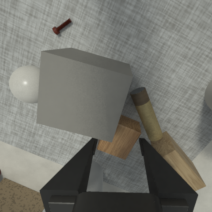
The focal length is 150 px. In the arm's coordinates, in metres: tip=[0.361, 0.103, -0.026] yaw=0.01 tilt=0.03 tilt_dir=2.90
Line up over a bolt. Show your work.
Bolt: pixel (61, 27)
Going straight down, the gripper lands at: (118, 133)
Error right in the image: about -0.057 m
Error up in the image: about 0.127 m
Image right, in the arm's axes = (cos(yaw), sin(yaw)) = (cos(0.01), sin(0.01)) = (1.000, 0.010)
Image up, in the arm's axes = (-sin(yaw), cos(yaw)) = (-0.010, 1.000)
Move = error right * image right + error up * image up = -0.057 * (1.000, 0.010) + 0.127 * (-0.010, 1.000) = (-0.058, 0.126) m
New position = tip + move = (0.361, 0.103) + (-0.058, 0.126) = (0.303, 0.229) m
Distance to move = sqrt((-0.058)^2 + 0.126^2) = 0.139 m
Already lined up (within 0.02 m)? 0.139 >= 0.02, so no
